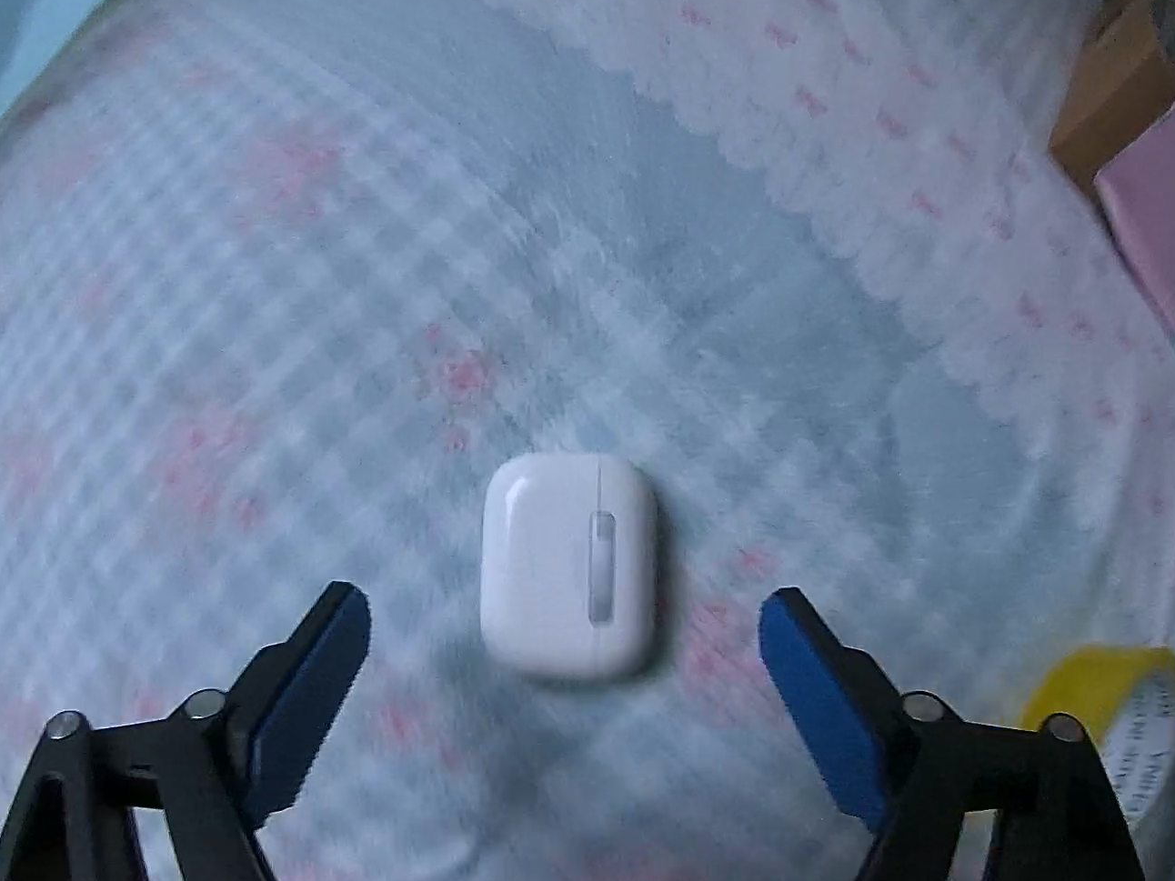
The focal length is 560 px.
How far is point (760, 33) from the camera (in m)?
0.17
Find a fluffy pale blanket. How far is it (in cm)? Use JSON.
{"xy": [204, 296], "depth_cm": 15.1}
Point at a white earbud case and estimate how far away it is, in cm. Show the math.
Position in the image: (567, 569)
Opposite edges: (570, 682), (575, 453)
Apparent size = √((575 - 570)² + (682 - 453)²) = 229 px
Real size ≈ 5.4 cm
Depth = focal length × real size / apparent size = 560 × 5.4 / 229 = 13.2 cm
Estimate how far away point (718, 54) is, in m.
0.17
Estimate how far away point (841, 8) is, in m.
0.17
